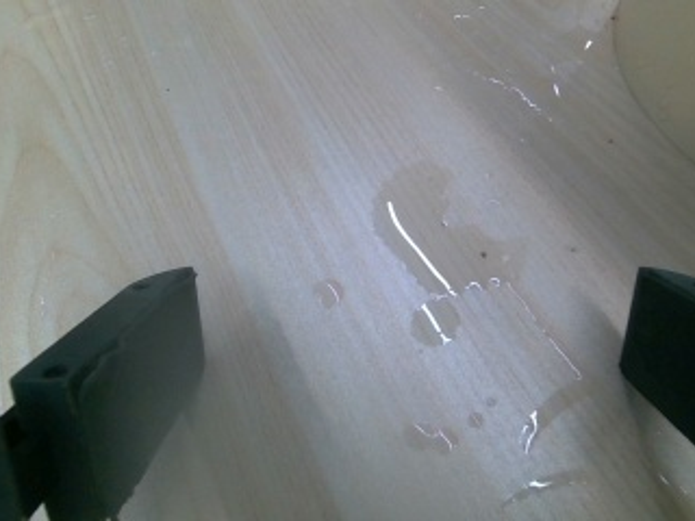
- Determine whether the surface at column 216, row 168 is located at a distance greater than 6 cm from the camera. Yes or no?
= Yes.
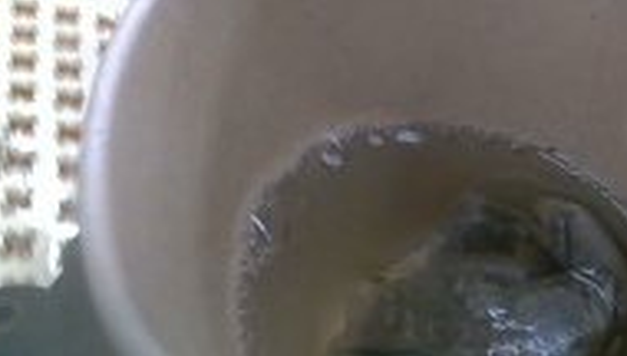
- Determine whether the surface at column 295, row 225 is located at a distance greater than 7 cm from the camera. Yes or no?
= Yes.
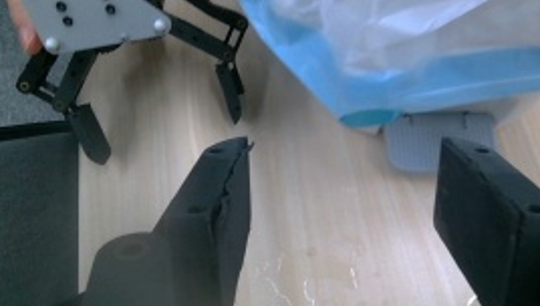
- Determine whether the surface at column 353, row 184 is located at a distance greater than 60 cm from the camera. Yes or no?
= No.
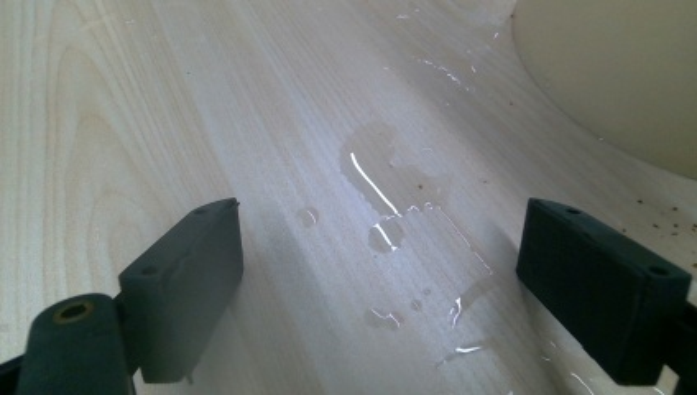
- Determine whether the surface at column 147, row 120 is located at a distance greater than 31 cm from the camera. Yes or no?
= No.
